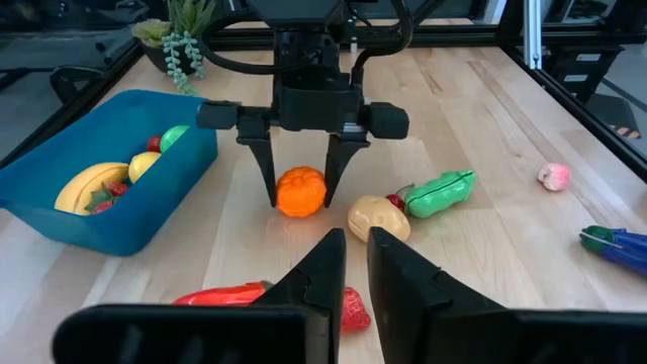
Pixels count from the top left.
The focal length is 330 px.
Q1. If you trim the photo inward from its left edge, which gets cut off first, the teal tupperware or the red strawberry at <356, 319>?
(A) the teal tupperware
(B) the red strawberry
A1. A

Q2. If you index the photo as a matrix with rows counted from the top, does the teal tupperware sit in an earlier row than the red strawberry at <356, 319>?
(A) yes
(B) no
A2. A

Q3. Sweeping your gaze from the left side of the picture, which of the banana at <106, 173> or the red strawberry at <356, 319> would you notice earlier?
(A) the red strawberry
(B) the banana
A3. B

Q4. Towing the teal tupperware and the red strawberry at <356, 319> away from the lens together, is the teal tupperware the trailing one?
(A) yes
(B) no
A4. B

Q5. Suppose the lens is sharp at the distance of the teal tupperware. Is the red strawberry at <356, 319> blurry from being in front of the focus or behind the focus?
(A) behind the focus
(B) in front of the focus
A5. B

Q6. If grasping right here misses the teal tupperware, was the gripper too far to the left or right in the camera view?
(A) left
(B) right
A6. B

